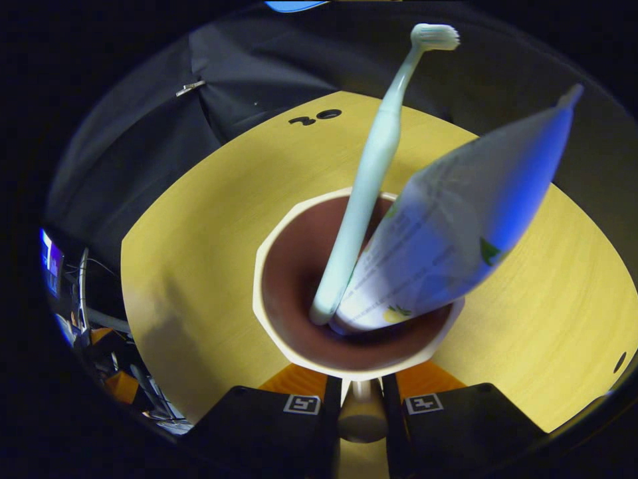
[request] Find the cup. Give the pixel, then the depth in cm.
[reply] (x=278, y=293), 8.6 centimeters
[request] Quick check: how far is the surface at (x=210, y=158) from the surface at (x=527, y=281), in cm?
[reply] Looks like 65.6 centimeters.
